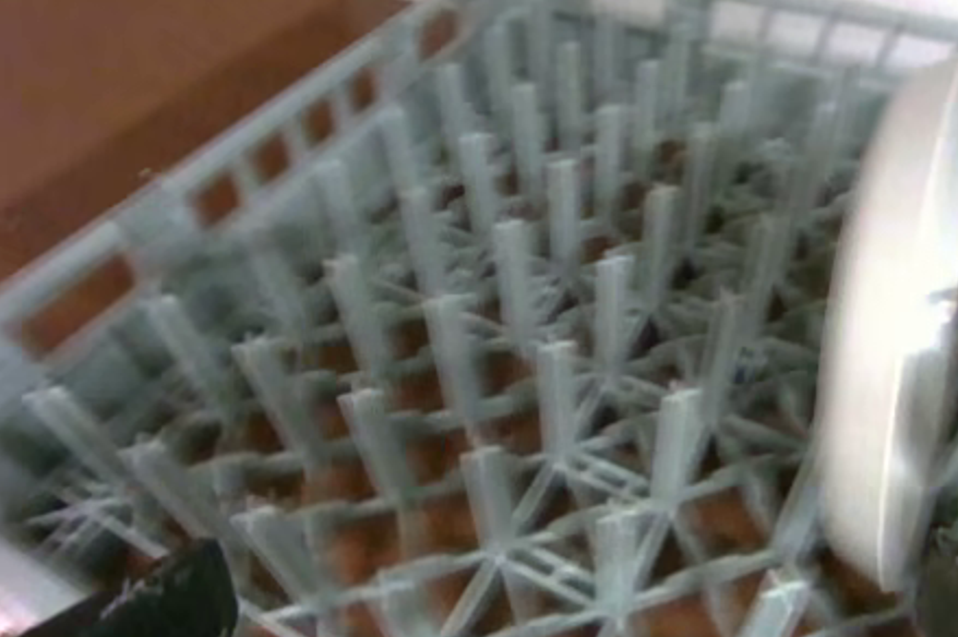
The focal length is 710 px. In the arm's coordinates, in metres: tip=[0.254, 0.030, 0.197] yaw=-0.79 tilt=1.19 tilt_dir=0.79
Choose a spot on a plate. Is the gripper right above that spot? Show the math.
Plate: at (897, 299)
Going straight down, the gripper lands: below the picture
Error right in the picture ≈ 0.083 m
Error up in the picture ≈ 0.092 m
Picture right, in the arm's axes = (cos(yaw), sin(yaw)) = (cos(-0.79), sin(-0.79)) = (0.704, -0.710)
Picture up, in the arm's axes = (-sin(yaw), cos(yaw)) = (0.710, 0.704)
Move = error right · picture right + error up · picture up = 0.083 · (0.704, -0.710) + 0.092 · (0.710, 0.704) = (0.124, 0.006) m
Goal = tip + move = (0.254, 0.030) + (0.124, 0.006) = (0.378, 0.036) m
Distance to move = √(0.124² + 0.006²) = 0.124 m
Lined up (within 0.02 m)? 0.124 ≥ 0.02, so no
